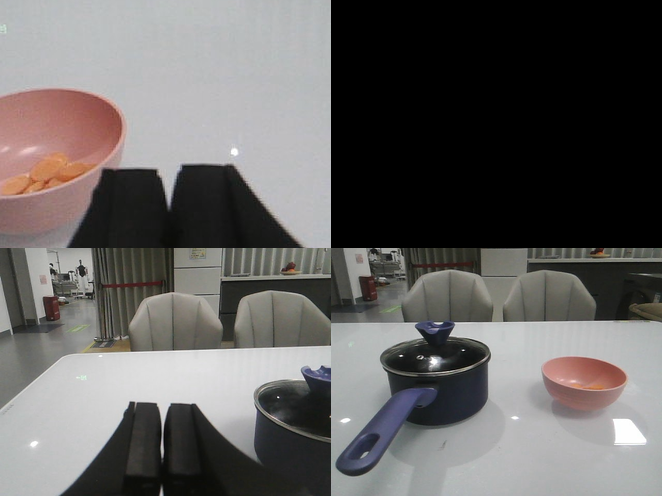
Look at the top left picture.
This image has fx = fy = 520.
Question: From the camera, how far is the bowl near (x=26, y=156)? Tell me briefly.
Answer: The range from the camera to the bowl near (x=26, y=156) is 422 mm.

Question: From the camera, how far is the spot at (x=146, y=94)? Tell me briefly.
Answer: The range from the camera to the spot at (x=146, y=94) is 532 mm.

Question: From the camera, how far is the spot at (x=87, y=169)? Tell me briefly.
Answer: The range from the camera to the spot at (x=87, y=169) is 401 mm.

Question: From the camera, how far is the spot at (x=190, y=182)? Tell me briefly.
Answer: The range from the camera to the spot at (x=190, y=182) is 102 mm.

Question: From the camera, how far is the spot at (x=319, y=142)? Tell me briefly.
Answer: The range from the camera to the spot at (x=319, y=142) is 450 mm.

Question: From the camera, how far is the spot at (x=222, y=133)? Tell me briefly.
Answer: The range from the camera to the spot at (x=222, y=133) is 466 mm.

